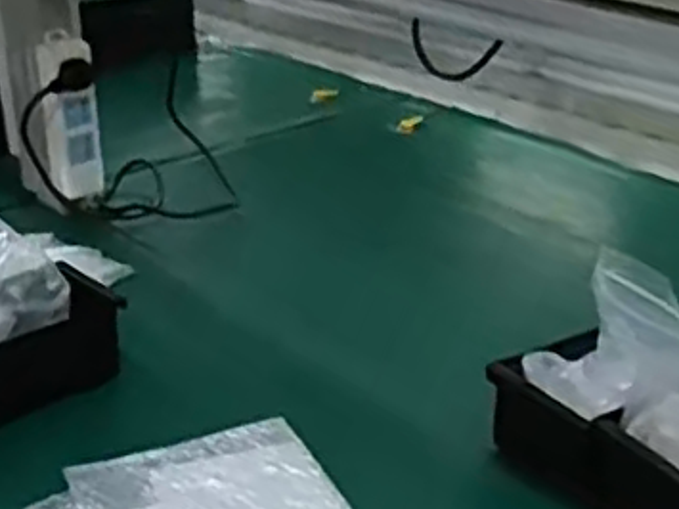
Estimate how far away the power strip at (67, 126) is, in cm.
122.1
